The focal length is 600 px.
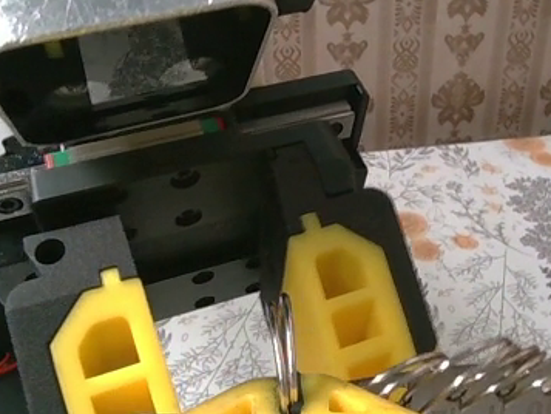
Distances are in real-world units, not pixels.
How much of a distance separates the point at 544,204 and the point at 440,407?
0.52 m

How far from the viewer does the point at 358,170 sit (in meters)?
0.17

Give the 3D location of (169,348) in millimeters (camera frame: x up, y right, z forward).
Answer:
(-102, -77, 443)

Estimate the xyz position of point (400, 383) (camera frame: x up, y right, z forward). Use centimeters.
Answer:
(-3.3, 2.3, 11.3)

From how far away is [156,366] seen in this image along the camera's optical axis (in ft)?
0.39

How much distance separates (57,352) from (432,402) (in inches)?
2.78

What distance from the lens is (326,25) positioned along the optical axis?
0.68m

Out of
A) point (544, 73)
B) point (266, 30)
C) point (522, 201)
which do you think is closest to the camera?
point (266, 30)

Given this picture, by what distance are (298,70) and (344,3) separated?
0.09 m

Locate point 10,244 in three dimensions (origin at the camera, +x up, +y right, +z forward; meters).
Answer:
(-0.009, -0.064, 0.146)

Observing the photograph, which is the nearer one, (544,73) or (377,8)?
(377,8)

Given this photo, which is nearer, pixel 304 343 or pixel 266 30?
pixel 266 30

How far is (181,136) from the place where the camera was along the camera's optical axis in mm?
140

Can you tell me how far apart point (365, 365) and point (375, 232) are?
0.03 metres

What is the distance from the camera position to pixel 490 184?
0.61m

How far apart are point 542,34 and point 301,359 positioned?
702 millimetres

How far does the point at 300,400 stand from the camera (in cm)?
8.1

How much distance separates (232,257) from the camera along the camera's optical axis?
0.17m

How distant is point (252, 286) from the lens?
0.19 metres

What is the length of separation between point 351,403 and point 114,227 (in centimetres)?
6.8

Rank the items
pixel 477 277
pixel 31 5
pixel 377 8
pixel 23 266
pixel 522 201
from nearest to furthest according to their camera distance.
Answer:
pixel 31 5
pixel 23 266
pixel 477 277
pixel 522 201
pixel 377 8

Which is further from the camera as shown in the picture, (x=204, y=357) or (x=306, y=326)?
(x=204, y=357)

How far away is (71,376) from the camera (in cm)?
11.5
